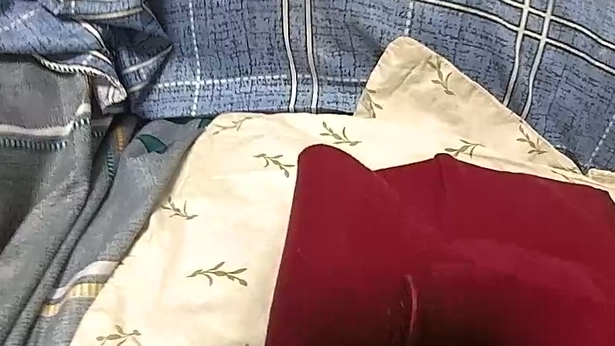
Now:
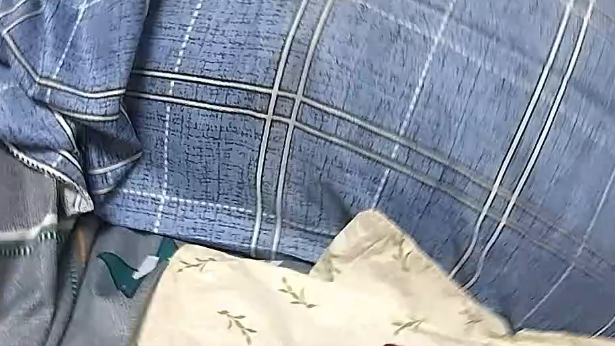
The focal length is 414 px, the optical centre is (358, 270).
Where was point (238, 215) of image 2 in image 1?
[273, 83]
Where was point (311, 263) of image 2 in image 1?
[353, 112]
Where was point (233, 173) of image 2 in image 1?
[261, 40]
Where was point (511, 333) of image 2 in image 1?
[580, 170]
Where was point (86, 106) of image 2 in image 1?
[109, 7]
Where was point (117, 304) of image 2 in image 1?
[147, 160]
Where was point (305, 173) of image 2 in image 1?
[330, 20]
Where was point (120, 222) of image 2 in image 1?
[158, 115]
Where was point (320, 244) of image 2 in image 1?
[360, 94]
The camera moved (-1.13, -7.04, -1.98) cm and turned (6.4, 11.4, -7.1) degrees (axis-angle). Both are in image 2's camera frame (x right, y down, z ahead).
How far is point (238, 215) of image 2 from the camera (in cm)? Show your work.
Same point in image 1: (273, 83)
Lens distortion: too large to triangulate
Depth by eye ≈ 27.5 cm
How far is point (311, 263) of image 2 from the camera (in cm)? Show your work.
Same point in image 1: (353, 112)
Lens distortion: too large to triangulate
Depth by eye ≈ 28.1 cm
